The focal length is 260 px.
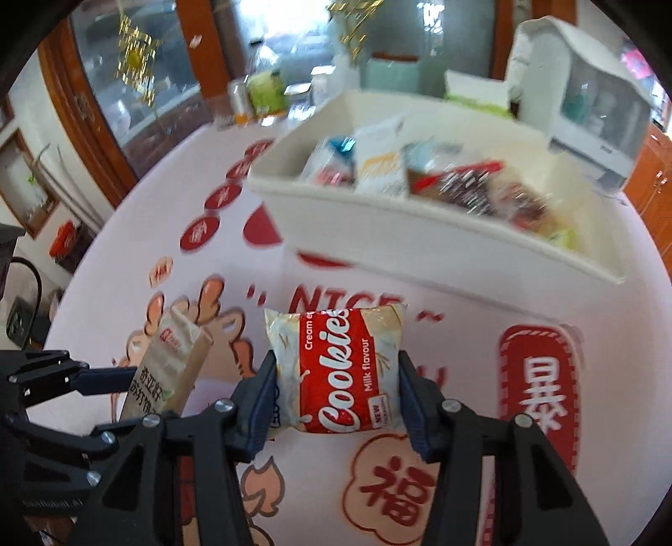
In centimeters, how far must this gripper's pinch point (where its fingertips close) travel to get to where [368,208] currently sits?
9.4

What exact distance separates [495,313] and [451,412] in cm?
16.0

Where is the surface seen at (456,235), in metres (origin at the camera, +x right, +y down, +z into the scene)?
(0.075, -0.034, 0.147)

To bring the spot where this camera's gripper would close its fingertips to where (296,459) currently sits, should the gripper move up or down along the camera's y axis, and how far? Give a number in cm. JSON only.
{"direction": "down", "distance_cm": 8.2}

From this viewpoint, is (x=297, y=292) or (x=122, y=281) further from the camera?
(x=122, y=281)

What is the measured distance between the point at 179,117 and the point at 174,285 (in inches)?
61.69

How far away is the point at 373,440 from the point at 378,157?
0.214 m

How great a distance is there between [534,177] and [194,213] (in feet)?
1.591

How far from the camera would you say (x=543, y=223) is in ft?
0.616

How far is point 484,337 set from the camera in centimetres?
18.2

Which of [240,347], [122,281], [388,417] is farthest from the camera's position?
[122,281]

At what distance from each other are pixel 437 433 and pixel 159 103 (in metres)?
1.807

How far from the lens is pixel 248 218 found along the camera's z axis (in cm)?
28.0

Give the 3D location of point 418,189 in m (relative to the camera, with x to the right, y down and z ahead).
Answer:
(0.065, -0.080, 0.187)

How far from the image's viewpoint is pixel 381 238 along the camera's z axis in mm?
180

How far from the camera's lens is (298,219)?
0.195m

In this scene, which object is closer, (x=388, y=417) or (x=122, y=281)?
(x=388, y=417)

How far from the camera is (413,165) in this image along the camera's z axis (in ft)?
0.651

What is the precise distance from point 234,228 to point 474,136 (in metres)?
0.335

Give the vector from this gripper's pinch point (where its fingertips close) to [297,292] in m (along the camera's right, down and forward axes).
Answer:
(-0.036, -0.034, 0.091)

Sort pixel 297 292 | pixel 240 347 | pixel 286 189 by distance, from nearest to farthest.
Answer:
pixel 286 189 → pixel 240 347 → pixel 297 292

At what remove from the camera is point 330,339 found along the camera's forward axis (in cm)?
10.3

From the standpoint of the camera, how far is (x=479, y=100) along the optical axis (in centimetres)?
31.4

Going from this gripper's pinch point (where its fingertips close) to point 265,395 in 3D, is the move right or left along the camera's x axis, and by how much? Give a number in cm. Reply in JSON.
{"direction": "left", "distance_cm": 2.5}

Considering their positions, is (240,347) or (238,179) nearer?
(240,347)

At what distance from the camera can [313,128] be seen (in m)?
0.242

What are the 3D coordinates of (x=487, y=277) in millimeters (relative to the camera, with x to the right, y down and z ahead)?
(112, -9, 169)
